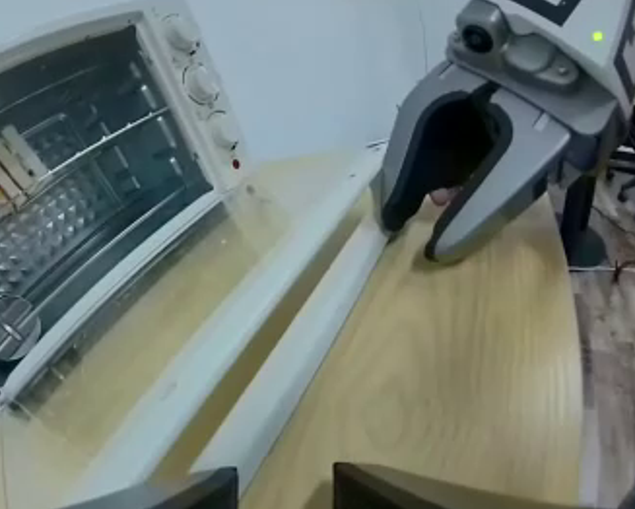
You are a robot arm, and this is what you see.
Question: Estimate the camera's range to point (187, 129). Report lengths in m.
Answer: about 0.319 meters

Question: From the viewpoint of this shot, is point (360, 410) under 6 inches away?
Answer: yes

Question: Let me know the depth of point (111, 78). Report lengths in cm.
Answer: about 30.7 centimeters

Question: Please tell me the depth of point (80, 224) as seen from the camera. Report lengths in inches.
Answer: about 15.8 inches

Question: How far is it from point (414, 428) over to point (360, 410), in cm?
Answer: about 2.5 centimeters

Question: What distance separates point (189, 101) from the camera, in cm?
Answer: about 31.2 centimeters

